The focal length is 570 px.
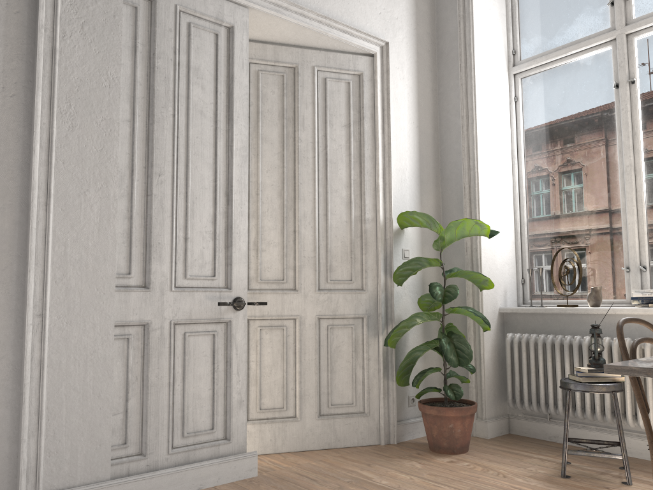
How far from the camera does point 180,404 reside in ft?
10.0

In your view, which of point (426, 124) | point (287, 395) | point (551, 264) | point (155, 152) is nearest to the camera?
point (155, 152)

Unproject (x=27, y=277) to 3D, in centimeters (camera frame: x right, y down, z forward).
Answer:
(-135, 12, 256)

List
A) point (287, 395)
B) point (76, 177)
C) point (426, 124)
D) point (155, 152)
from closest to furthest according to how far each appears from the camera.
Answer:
point (76, 177) → point (155, 152) → point (287, 395) → point (426, 124)

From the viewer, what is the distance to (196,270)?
3.18 metres

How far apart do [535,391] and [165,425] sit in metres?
2.50

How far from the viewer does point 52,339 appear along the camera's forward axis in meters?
2.64

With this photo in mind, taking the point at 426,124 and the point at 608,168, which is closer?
the point at 608,168

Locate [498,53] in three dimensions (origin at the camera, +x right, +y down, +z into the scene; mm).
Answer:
(1401, -1591, 4593)

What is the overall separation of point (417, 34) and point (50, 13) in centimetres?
279

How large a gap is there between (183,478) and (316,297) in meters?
1.45

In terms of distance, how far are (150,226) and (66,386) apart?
89 cm

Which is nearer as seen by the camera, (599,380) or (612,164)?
(599,380)

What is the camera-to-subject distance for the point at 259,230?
384cm

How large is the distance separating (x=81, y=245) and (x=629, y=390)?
10.7ft

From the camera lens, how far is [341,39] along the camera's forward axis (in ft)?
13.0

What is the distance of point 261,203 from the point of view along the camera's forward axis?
387cm

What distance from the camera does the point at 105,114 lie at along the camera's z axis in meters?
2.88

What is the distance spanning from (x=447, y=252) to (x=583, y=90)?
5.12ft

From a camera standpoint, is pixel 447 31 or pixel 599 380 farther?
pixel 447 31

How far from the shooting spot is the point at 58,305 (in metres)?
2.67

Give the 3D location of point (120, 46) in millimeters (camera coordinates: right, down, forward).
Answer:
(-1078, -1063, 2955)

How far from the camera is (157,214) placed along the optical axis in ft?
9.95
